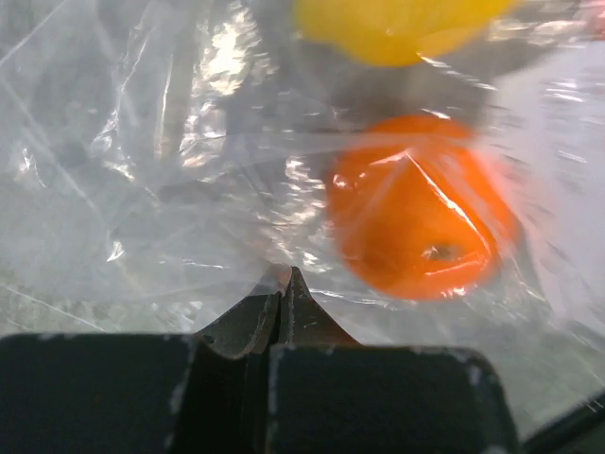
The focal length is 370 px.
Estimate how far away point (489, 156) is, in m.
0.18
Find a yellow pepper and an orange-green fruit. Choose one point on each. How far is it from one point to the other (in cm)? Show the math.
Yellow pepper: pixel (379, 32), depth: about 15.8 cm
Orange-green fruit: pixel (419, 217), depth: about 16.8 cm
Offset in the image plane: about 8.1 cm
Depth offset = 16.8 - 15.8 = 1.0 cm
Straight-line distance = sqrt(offset in the image plane^2 + depth offset^2) = sqrt(8.1^2 + 1.0^2) = 8.2 cm
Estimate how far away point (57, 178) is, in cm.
17.8
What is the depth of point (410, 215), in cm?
16.8
